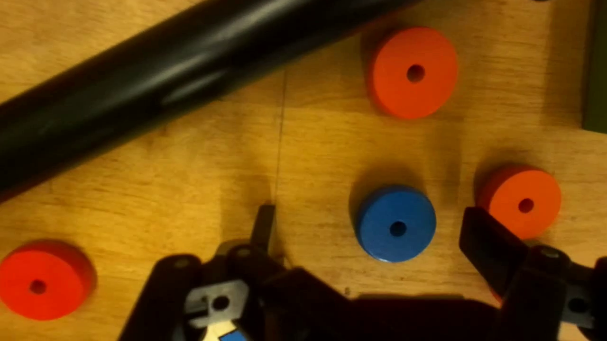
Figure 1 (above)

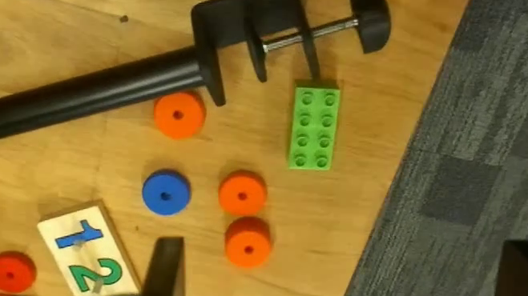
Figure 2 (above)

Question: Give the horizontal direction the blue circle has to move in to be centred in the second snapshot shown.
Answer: right

